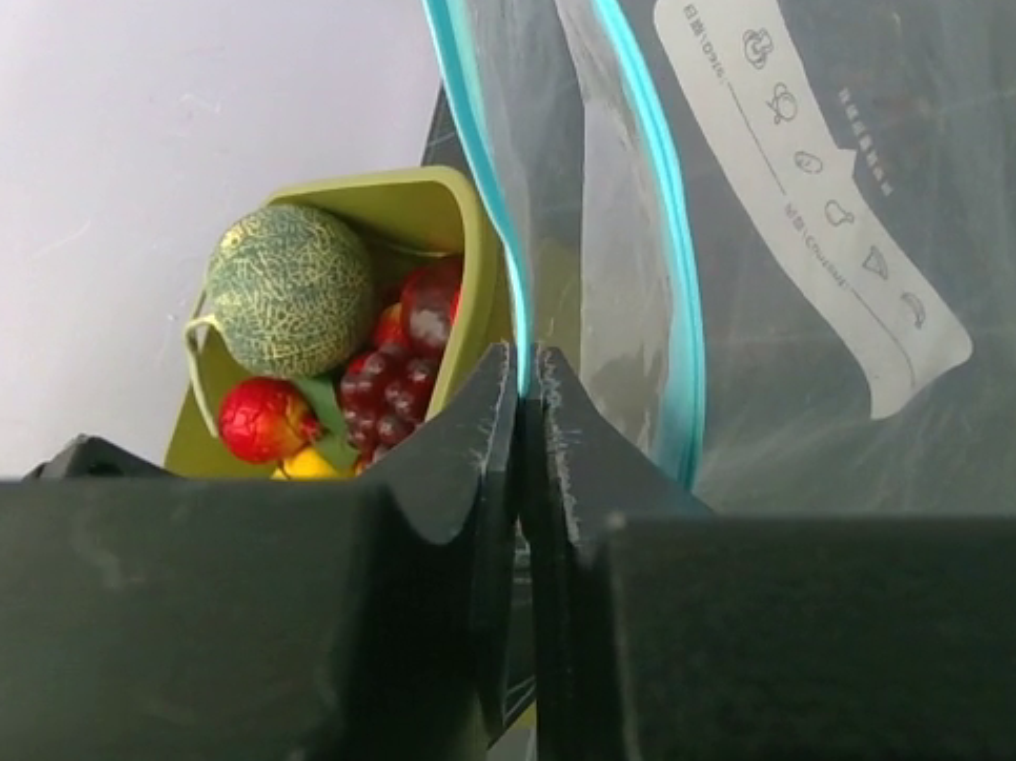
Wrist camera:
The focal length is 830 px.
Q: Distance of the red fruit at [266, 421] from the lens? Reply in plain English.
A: The red fruit at [266, 421] is at a depth of 0.589 m.
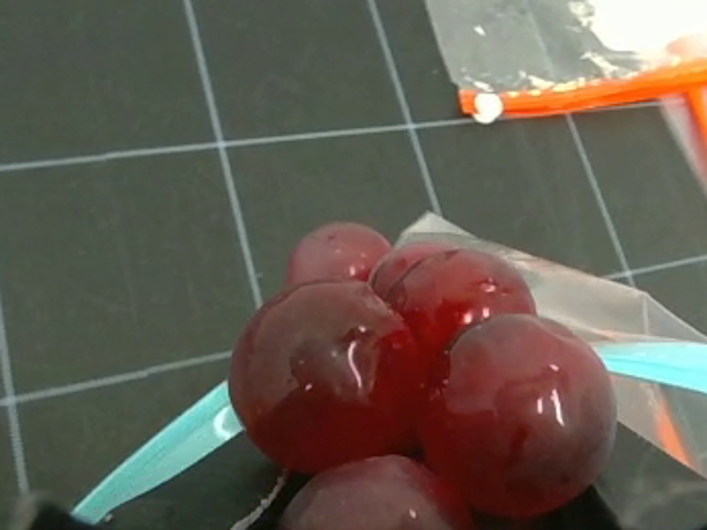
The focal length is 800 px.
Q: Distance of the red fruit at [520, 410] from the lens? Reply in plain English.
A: The red fruit at [520, 410] is at a depth of 0.075 m.
